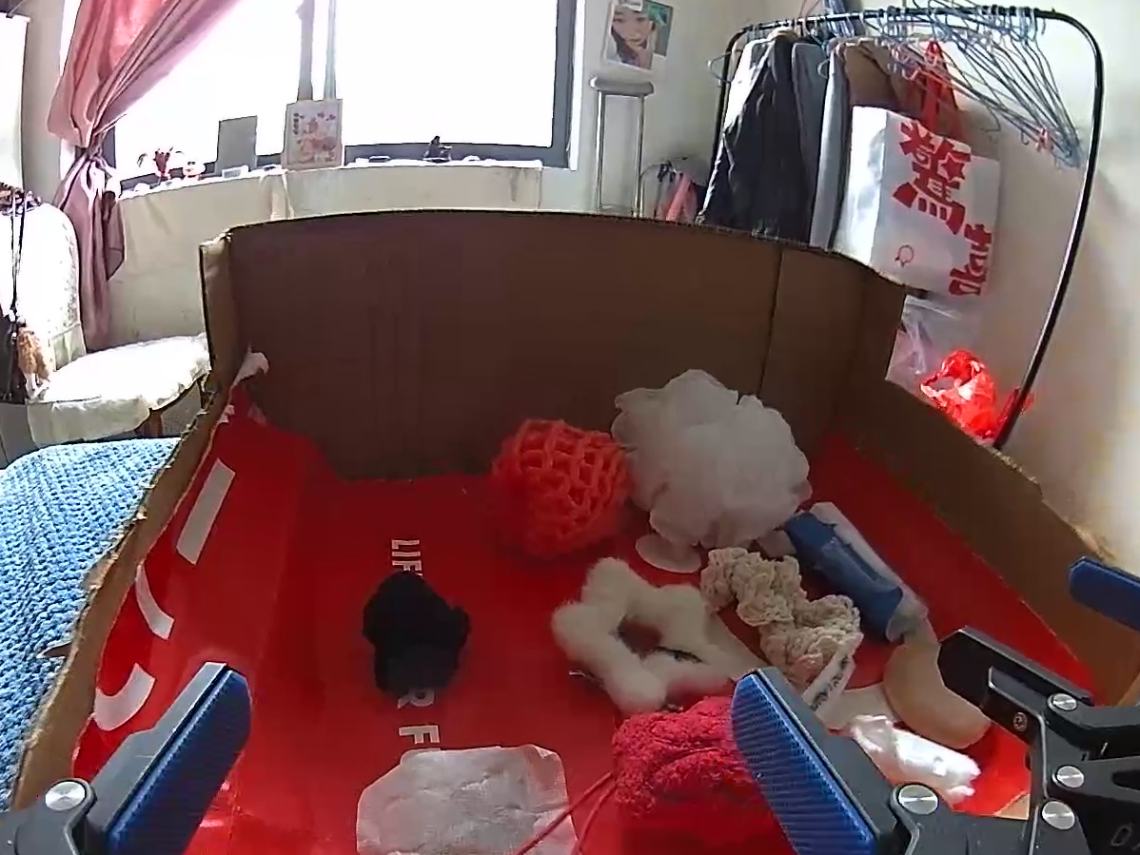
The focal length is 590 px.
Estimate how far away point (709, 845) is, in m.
0.14
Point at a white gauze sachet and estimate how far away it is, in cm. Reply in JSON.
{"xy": [465, 825], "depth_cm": 13.4}
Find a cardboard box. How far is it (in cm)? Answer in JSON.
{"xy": [493, 316], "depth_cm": 26.9}
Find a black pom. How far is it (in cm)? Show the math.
Pixel: (412, 635)
Edge pixels: (365, 606), (455, 675)
Apparent span = sqrt((455 - 365)^2 + (675 - 606)^2) = 113 px
Real span ≈ 3.8 cm
Distance from the camera = focal length * real span / apparent span = 590 * 3.8 / 113 = 19.8 cm
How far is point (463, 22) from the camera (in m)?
1.41
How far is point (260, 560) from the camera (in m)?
0.21
